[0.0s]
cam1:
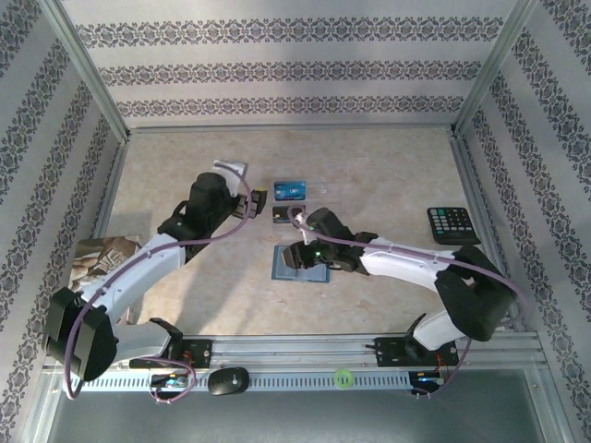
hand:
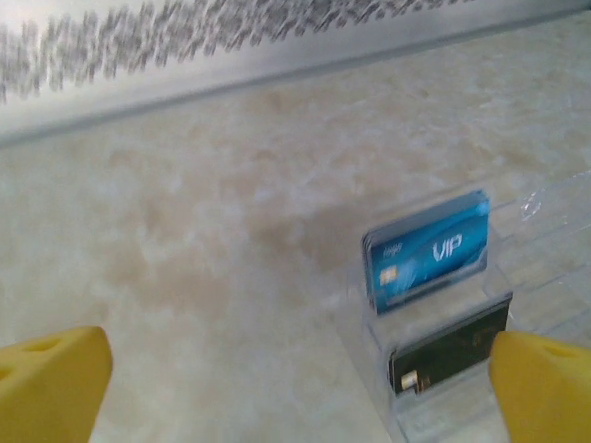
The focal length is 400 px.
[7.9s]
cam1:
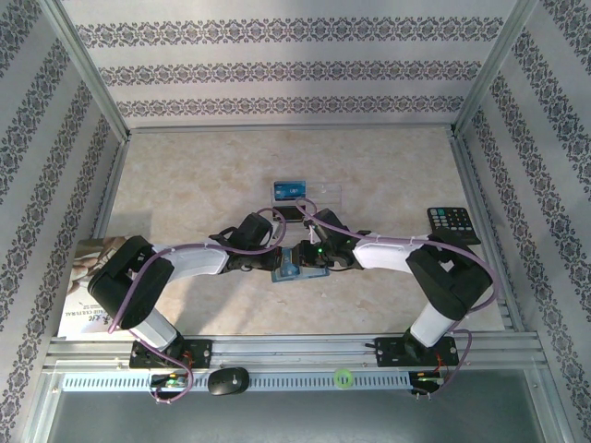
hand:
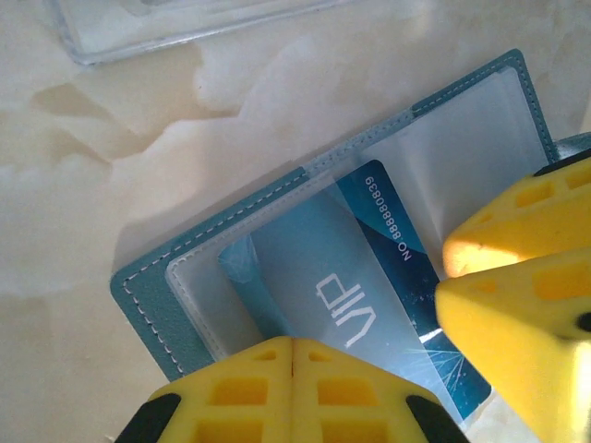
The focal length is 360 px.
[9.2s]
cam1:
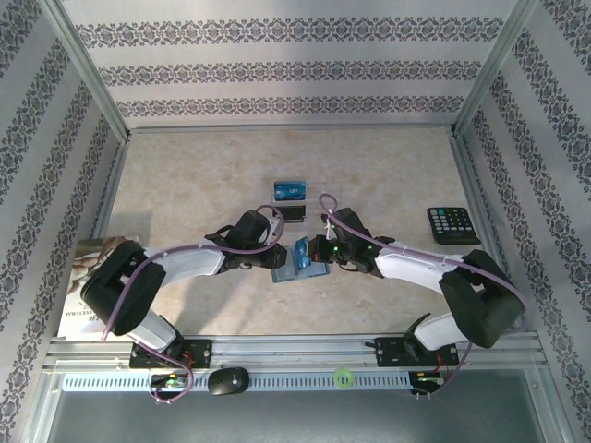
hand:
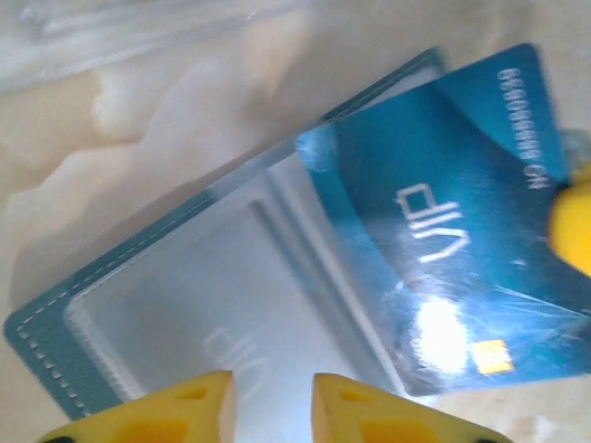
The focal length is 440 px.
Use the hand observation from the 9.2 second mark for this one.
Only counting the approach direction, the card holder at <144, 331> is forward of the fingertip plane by 0.7 inches.
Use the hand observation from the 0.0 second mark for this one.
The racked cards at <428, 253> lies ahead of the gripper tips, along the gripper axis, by 5.3 inches.
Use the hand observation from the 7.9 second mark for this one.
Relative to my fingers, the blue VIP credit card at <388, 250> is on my right.
